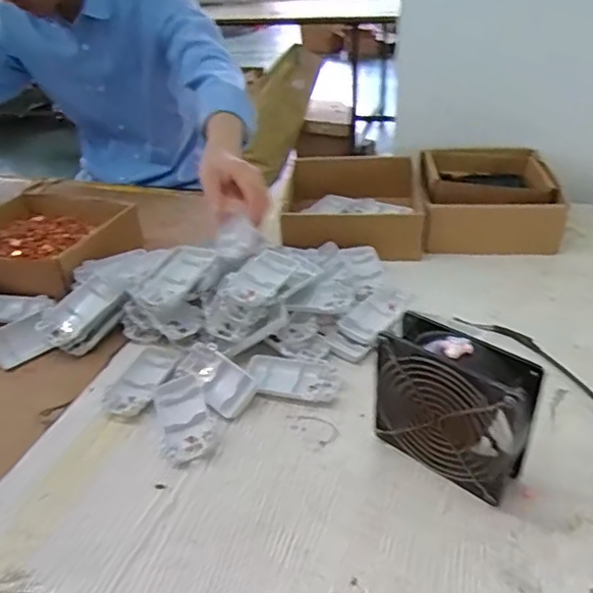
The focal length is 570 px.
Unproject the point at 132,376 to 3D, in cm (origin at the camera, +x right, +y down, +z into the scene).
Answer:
(-16.6, 8.1, 58.1)

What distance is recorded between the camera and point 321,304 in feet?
2.06

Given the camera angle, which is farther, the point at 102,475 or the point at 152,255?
the point at 152,255

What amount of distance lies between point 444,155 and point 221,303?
1.539 feet

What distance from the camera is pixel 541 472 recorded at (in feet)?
1.54

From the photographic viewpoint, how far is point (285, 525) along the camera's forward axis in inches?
17.64

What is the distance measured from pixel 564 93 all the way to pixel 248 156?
1746 millimetres

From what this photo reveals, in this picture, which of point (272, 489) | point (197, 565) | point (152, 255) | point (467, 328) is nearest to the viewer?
point (197, 565)

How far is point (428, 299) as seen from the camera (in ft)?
2.14

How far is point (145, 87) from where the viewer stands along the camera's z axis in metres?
1.15

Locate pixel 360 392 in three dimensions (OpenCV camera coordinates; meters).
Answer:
(0.062, 0.093, 0.556)

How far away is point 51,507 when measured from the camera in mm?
469

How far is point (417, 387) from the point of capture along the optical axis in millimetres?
450

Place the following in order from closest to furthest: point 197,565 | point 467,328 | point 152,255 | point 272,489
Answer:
point 197,565, point 272,489, point 467,328, point 152,255

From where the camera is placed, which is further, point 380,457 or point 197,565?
point 380,457

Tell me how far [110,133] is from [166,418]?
38.19 inches

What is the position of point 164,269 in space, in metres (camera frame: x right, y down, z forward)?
(-0.147, -0.030, 0.639)

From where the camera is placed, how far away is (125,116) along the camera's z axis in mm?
1255

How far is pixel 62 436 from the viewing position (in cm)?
53.4

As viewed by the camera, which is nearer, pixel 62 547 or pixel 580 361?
pixel 62 547

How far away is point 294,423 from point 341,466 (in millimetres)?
67

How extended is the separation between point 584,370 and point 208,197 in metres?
0.47
